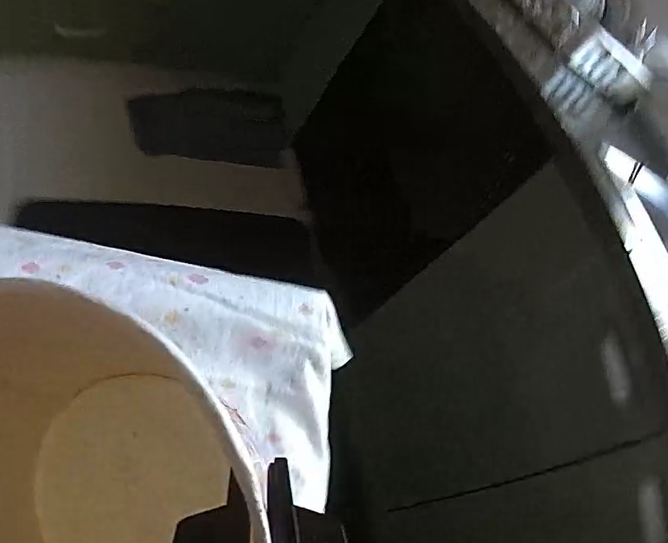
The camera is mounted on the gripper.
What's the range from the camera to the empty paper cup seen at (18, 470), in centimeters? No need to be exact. Around 13 cm.
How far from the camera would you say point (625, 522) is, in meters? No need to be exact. Around 0.48 m.
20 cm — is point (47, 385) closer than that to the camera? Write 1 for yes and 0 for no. 1
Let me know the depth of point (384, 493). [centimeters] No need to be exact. 95 cm, roughly.
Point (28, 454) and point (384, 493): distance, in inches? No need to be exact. Just about 37 in.
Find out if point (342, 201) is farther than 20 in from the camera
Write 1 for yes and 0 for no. 1
